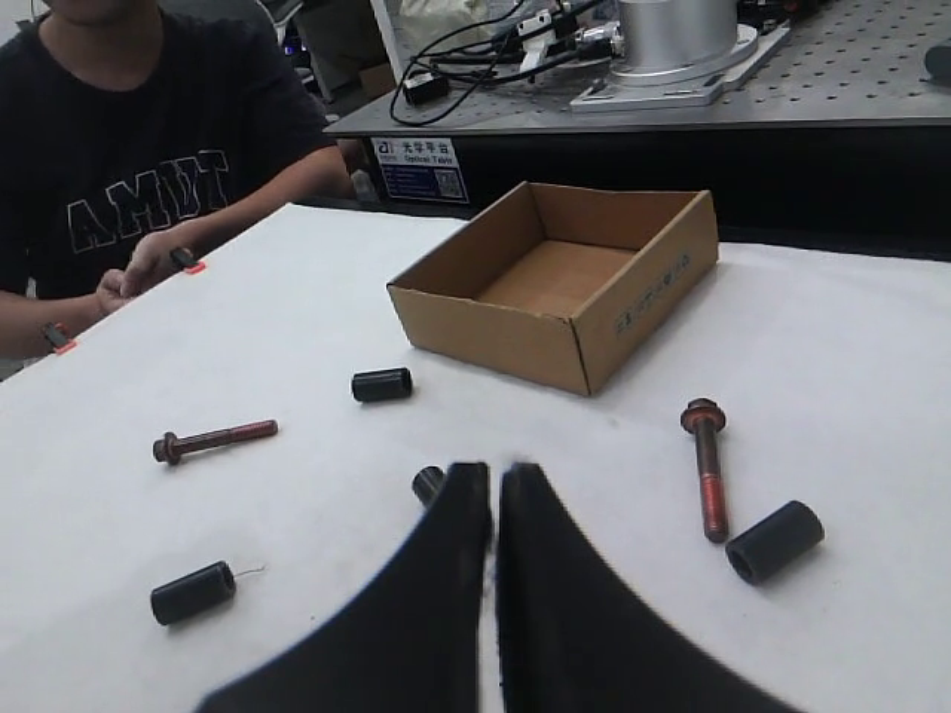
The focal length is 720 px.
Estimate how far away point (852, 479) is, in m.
0.302
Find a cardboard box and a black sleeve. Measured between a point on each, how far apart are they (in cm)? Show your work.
Cardboard box: pixel (553, 285), depth ≈ 48.6 cm
Black sleeve: pixel (286, 122), depth ≈ 88.8 cm
Offset in the image plane ≈ 36.2 cm
Depth offset = 88.8 - 48.6 = 40.2 cm
Total distance = sqrt(offset in the image plane^2 + depth offset^2) = sqrt(36.2^2 + 40.2^2) = 54.1 cm
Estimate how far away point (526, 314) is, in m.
0.381
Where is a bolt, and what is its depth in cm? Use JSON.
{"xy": [705, 419], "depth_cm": 33.7}
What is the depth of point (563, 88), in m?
0.657
